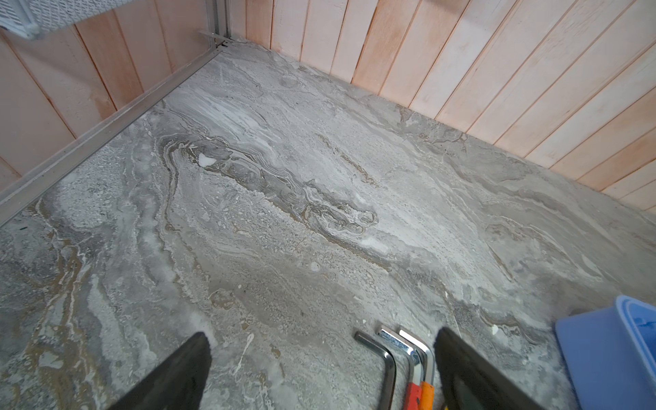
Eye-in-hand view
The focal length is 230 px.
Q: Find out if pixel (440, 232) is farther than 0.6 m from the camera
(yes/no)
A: no
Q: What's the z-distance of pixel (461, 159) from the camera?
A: roughly 0.430 m
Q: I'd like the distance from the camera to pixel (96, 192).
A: roughly 0.234 m
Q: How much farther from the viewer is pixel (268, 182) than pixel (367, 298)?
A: roughly 0.047 m
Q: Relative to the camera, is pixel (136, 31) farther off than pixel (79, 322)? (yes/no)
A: yes
